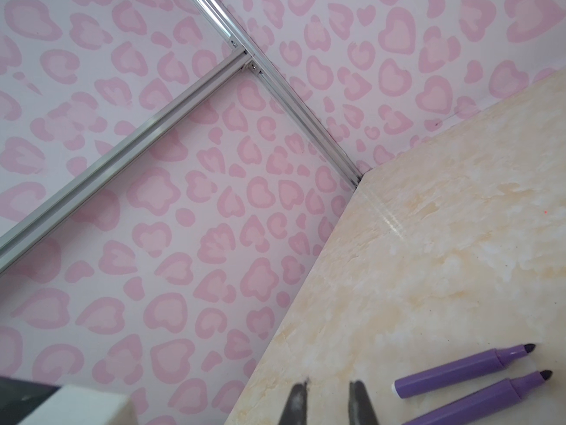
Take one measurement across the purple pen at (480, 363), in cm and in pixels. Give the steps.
Actual span ≈ 11.8 cm
Endpoints: (393, 390), (533, 348)
Apparent span = √((533 - 393)² + (390 - 348)²) = 146 px
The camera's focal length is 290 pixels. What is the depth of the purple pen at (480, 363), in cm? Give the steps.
Depth = focal length · actual span / apparent span = 290 · 11.8 / 146 = 23.4 cm
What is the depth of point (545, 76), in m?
0.47
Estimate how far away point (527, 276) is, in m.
0.26
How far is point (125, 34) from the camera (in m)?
0.57
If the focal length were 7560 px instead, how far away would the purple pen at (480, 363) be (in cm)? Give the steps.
Depth = focal length · actual span / apparent span = 7560 · 11.8 / 146 = 611.0 cm
